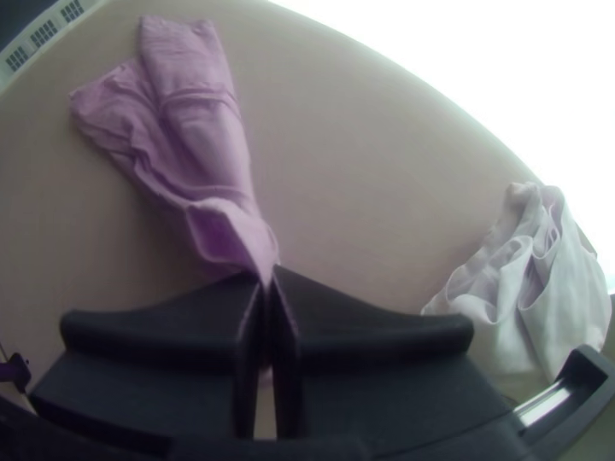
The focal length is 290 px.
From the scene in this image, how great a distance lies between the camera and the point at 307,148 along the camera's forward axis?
0.34 metres

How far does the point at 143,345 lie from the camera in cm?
3.6

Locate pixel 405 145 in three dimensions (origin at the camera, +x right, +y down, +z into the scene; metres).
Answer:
(0.128, -0.105, 0.352)

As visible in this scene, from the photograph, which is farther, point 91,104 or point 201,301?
point 91,104

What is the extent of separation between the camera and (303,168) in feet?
1.09

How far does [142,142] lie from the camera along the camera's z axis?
300 mm

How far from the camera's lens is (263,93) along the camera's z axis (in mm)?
362

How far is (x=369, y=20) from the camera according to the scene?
428 millimetres

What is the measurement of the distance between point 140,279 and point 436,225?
0.34 metres

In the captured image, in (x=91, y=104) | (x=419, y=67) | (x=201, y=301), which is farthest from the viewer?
(x=419, y=67)

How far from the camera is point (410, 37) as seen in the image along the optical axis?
1.387 ft

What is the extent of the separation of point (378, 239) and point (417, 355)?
28.1 cm

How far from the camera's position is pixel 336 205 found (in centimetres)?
32.5

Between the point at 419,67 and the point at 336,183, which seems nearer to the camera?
the point at 336,183

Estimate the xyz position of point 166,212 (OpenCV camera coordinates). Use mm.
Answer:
(-155, -17, 297)

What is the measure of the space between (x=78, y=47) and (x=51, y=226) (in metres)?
0.42

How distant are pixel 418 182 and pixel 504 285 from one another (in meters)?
0.18

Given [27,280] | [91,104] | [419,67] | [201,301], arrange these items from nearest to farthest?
[201,301]
[27,280]
[91,104]
[419,67]

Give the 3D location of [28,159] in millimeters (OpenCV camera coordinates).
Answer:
(-461, -104, 312)

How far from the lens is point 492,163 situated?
35.7 centimetres

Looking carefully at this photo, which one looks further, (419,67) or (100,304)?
(419,67)

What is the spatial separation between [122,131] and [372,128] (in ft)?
1.07

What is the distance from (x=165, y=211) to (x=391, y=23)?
503 mm
